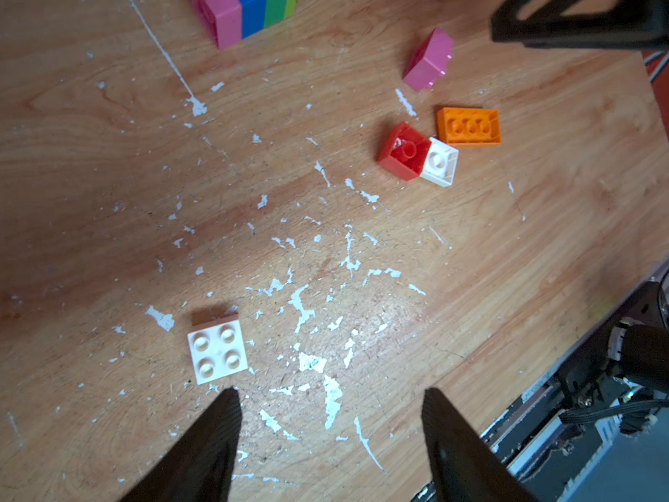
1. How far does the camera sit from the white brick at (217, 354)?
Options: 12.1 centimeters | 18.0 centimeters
18.0 centimeters
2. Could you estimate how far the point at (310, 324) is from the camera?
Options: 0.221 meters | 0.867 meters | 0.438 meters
0.221 meters
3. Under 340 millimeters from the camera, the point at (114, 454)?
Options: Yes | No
Yes
